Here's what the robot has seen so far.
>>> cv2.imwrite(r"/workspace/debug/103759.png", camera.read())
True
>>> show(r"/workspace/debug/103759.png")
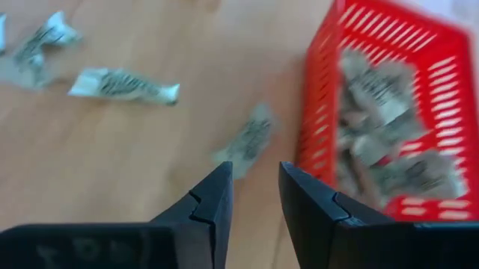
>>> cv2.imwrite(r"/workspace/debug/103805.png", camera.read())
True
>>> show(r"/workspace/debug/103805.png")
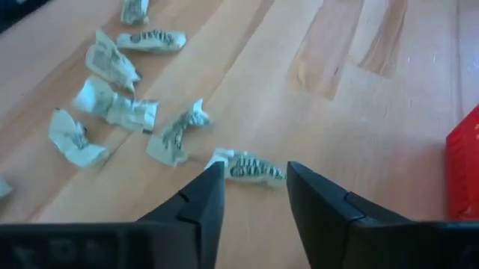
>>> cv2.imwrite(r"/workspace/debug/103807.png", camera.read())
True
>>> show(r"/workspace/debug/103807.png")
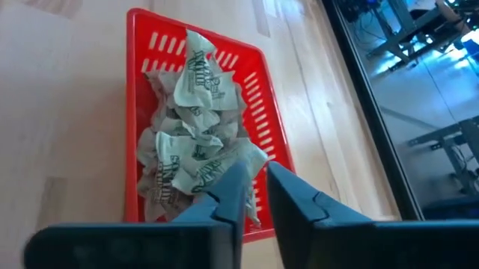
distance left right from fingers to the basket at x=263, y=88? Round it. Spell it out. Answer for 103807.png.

One centimetre right

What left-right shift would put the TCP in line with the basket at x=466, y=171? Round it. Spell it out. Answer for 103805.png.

Thirteen centimetres right

